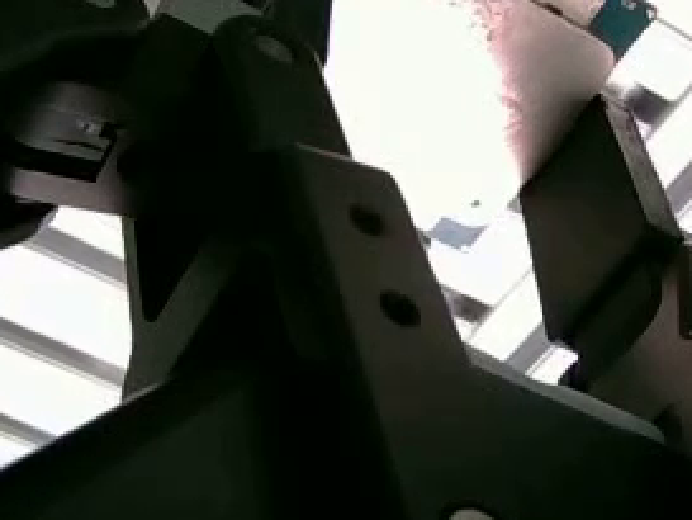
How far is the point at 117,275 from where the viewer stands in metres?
0.291

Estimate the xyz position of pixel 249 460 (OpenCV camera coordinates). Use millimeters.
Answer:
(-7, 14, 76)

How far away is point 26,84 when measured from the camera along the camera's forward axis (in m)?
0.102

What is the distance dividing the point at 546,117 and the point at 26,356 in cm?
20.8

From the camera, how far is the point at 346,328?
0.080 metres

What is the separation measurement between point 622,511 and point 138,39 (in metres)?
0.070

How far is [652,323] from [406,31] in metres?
0.056

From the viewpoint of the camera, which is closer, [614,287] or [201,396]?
[201,396]

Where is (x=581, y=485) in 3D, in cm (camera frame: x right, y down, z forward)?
(1.9, 1.7, 8.1)

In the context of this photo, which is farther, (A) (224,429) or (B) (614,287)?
(B) (614,287)

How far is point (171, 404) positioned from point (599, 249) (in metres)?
0.076

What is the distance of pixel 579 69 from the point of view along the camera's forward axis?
152mm

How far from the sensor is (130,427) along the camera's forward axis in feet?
0.246

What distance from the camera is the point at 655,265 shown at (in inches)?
5.02

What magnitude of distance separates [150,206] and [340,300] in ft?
0.146

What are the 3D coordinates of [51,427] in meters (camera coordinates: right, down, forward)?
(-0.093, 0.052, 0.332)

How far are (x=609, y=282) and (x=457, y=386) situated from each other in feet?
0.188

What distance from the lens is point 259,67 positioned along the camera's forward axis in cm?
11.1

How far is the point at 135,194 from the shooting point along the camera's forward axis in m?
0.120

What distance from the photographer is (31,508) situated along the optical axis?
0.066 meters
